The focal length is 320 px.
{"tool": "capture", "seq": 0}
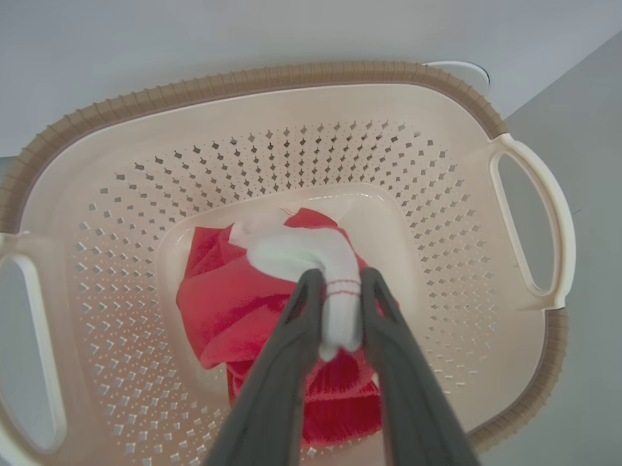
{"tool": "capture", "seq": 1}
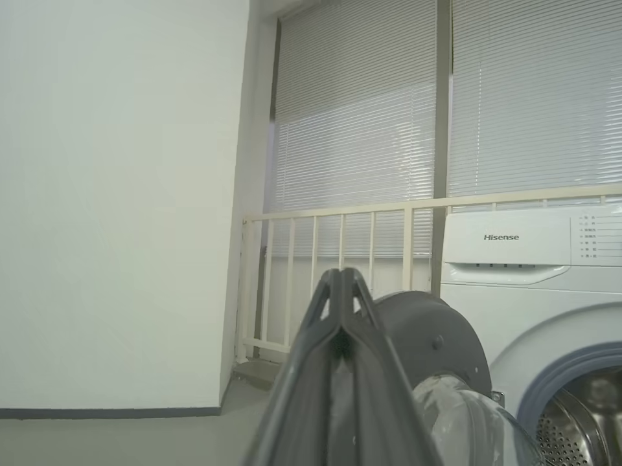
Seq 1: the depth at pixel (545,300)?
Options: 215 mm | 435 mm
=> 435 mm
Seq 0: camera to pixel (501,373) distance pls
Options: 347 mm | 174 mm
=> 174 mm
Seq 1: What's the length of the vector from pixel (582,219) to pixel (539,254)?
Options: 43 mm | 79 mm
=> 79 mm
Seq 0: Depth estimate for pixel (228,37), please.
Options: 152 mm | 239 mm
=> 152 mm
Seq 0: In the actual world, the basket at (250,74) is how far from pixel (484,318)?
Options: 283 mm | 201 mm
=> 201 mm
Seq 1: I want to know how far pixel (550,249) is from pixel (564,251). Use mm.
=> 18 mm
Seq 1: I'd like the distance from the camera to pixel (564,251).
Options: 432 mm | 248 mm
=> 432 mm
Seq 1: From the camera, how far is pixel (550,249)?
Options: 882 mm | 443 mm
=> 443 mm
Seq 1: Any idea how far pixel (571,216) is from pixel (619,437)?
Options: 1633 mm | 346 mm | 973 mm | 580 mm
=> 580 mm
